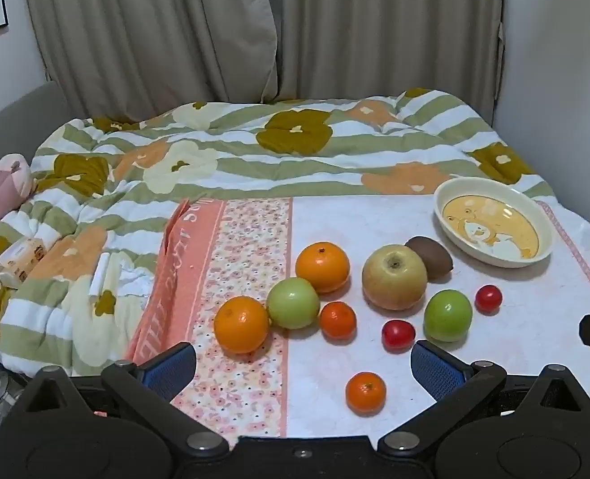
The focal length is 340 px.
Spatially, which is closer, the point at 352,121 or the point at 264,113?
the point at 352,121

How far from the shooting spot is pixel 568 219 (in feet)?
1.47

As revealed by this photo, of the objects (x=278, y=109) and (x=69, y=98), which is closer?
(x=278, y=109)

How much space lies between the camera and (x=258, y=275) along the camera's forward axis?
1.350ft

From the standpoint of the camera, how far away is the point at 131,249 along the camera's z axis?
30.00 inches

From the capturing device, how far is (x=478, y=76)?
1.26 meters

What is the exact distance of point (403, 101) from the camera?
124.4 cm

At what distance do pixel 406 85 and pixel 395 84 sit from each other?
0.172 ft

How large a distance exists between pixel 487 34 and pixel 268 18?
0.94 metres

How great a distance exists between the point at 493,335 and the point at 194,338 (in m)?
0.33

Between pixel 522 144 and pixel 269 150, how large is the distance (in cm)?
106.4

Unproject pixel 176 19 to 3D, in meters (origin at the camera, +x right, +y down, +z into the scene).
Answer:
(-0.495, -0.936, 1.116)

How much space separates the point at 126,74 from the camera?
4.296 ft

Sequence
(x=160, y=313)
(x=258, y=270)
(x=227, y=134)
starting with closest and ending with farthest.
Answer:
(x=160, y=313) → (x=258, y=270) → (x=227, y=134)

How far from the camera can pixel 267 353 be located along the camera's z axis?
0.33 metres

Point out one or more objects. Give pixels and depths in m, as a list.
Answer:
- small mandarin (365, 392): 0.260 m

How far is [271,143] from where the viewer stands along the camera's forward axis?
3.481 ft

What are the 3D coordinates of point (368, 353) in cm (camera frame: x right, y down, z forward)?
(7.5, 11.5, 31.9)
